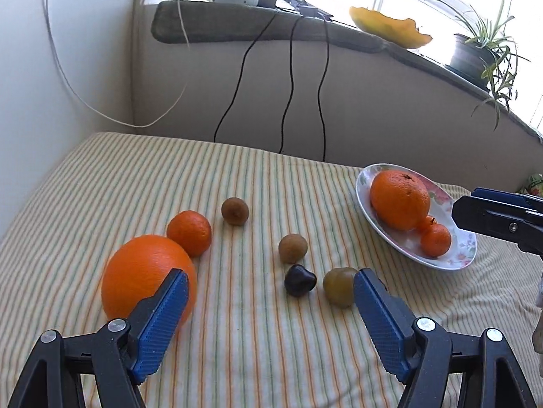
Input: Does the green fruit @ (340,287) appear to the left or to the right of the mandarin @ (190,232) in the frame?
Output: Right
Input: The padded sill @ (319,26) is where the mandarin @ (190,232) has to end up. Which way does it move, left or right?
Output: Right
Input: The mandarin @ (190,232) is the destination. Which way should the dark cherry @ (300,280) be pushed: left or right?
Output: Left
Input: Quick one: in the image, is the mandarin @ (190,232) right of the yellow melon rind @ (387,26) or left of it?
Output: Left
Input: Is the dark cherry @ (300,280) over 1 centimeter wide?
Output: Yes
